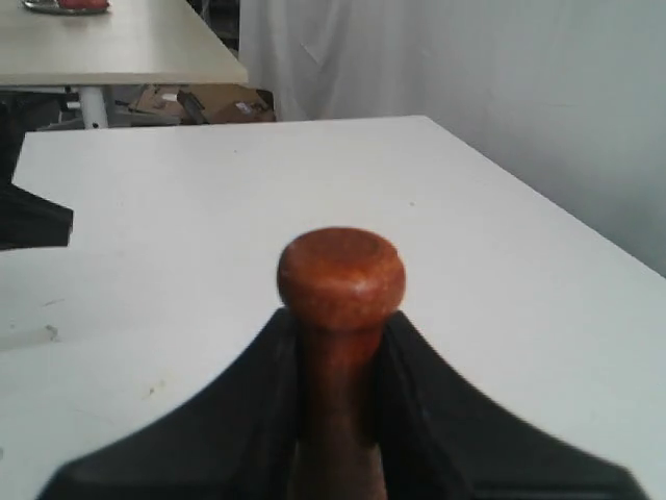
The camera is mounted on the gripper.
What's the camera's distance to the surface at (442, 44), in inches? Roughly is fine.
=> 45 in
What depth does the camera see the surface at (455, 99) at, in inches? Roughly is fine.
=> 44 in
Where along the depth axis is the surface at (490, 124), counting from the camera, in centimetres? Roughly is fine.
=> 101 cm
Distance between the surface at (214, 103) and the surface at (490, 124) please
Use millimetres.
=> 2203 mm
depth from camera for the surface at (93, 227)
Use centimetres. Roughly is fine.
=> 60 cm
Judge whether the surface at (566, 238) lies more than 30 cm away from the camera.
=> yes
